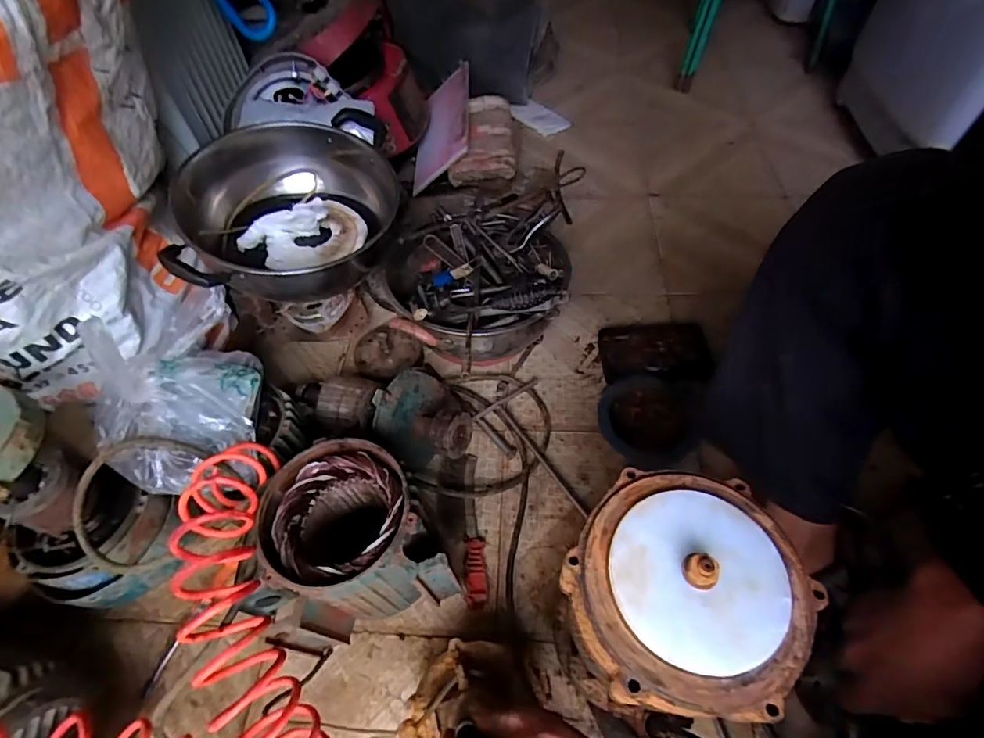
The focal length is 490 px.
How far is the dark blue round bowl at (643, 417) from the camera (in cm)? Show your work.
Opposite edges: (597, 422), (698, 422)
Physical size ~ 16.2 cm
Size in pixels = 698 - 597 = 101 px
Distance from the camera = focal length * physical size / size in pixels = 490 * 16.2 / 101 = 78.6 cm
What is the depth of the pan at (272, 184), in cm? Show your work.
Opposite edges: (169, 204), (401, 204)
Physical size ~ 38.7 cm
Size in pixels = 401 - 169 = 232 px
Distance from the camera = focal length * physical size / size in pixels = 490 * 38.7 / 232 = 81.7 cm
